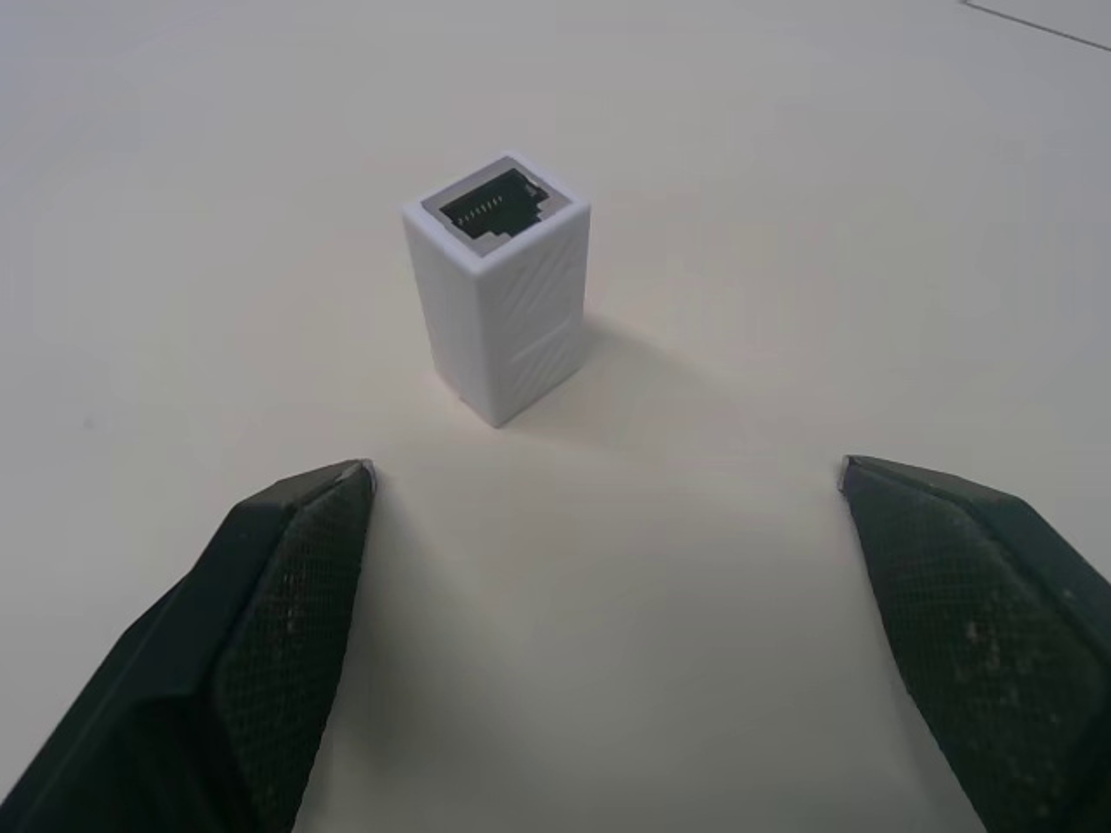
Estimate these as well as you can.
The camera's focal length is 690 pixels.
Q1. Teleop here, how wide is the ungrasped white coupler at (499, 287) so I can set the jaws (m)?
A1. 0.024 m

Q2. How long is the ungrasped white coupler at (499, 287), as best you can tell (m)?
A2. 0.037 m

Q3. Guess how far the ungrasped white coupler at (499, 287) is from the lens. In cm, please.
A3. 8.9 cm

